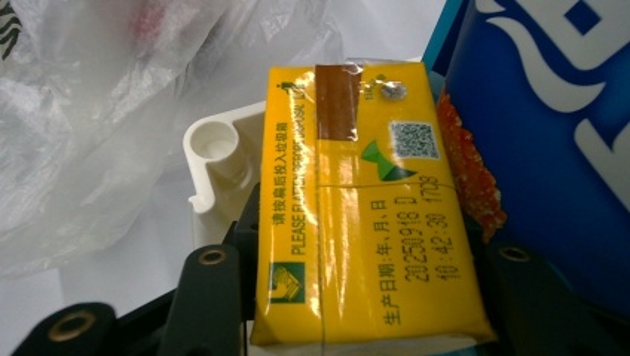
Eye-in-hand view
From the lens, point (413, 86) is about 8.4 centimeters away.
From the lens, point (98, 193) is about 12.1 centimeters away.
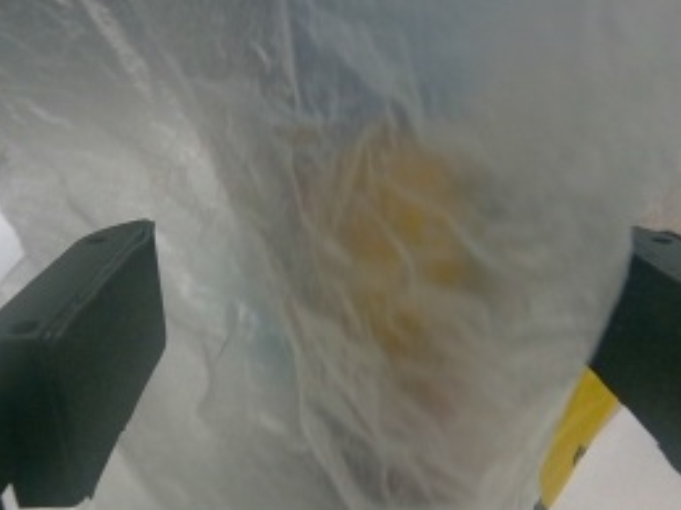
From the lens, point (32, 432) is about 7.1 centimeters away.
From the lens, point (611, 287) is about 9.9 centimeters away.
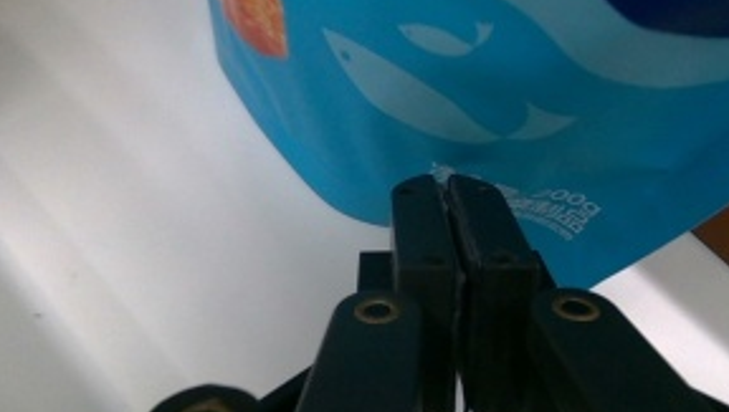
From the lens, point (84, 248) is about 12.8 centimeters away.
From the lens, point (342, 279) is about 13.2 centimeters away.
